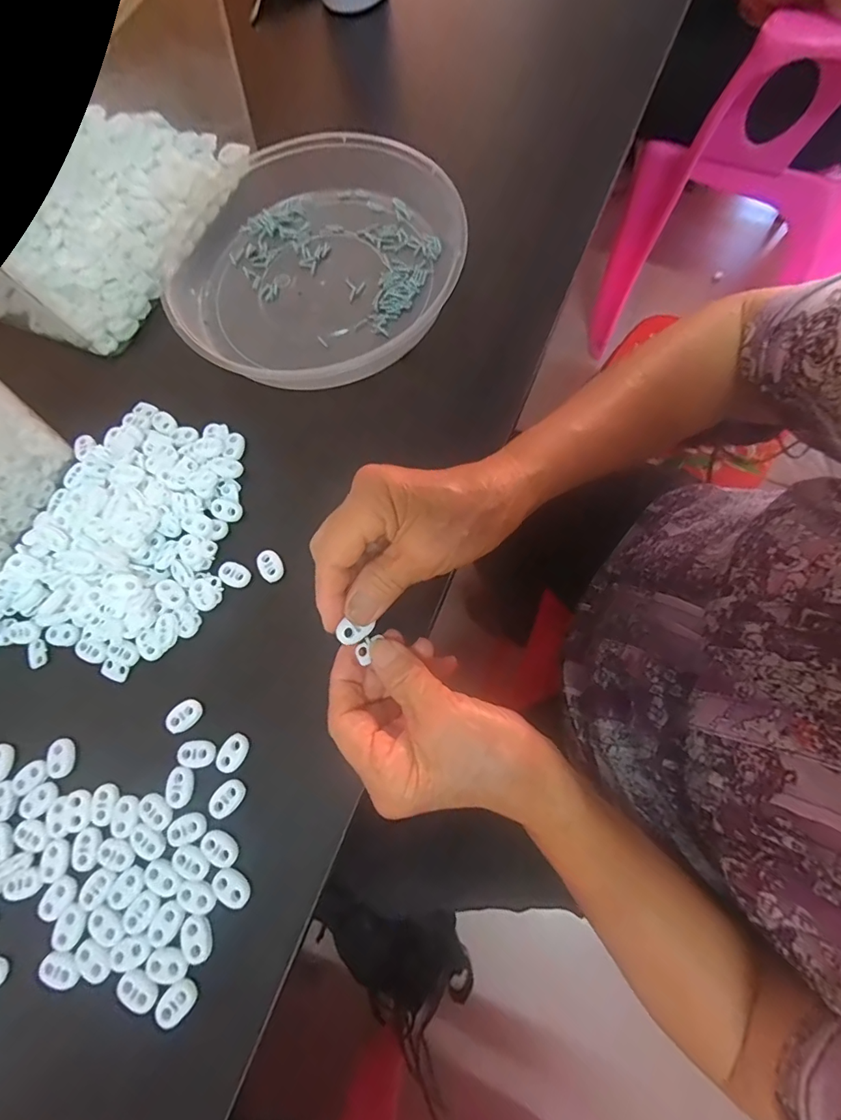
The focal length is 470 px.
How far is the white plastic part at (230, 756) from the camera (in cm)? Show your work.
Edge pixels: (243, 735), (220, 772)
Real size ~ 2.6 cm
Apparent size = sqrt((243 - 220)**2 + (772 - 735)**2) = 44 px
Depth = focal length * real size / apparent size = 470 * 2.6 / 44 = 27.8 cm
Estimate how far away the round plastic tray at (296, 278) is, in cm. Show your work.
Edge pixels: (163, 281), (457, 280)
Real size ~ 23.8 cm
Apparent size = sqrt((457 - 163)**2 + (281 - 280)**2) = 294 px
Depth = focal length * real size / apparent size = 470 * 23.8 / 294 = 38.0 cm
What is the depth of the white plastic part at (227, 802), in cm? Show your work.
Edge pixels: (210, 815), (242, 783)
Real size ~ 2.7 cm
Apparent size = sqrt((242 - 210)**2 + (815 - 783)**2) = 45 px
Depth = focal length * real size / apparent size = 470 * 2.7 / 45 = 28.2 cm
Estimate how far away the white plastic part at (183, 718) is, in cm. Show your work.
Edge pixels: (167, 730), (200, 703)
Real size ~ 2.7 cm
Apparent size = sqrt((200 - 167)**2 + (730 - 703)**2) = 43 px
Depth = focal length * real size / apparent size = 470 * 2.7 / 43 = 29.5 cm
